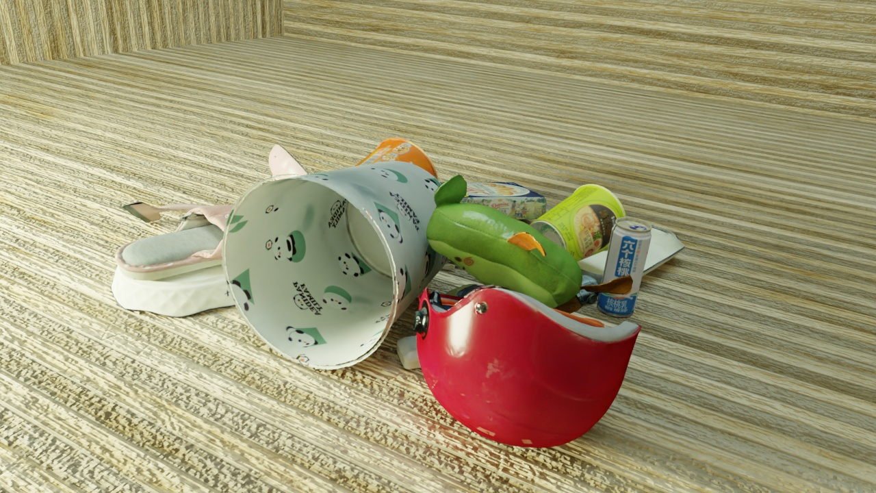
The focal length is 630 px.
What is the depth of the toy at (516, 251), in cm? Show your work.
Endpoints: (443, 184), (625, 293)
Real span ≈ 25.2 cm
Span in pixels = √((625 - 443)² + (293 - 184)²) = 212 px
Distance from the camera = focal length × real span / span in pixels = 630 × 25.2 / 212 = 74.9 cm
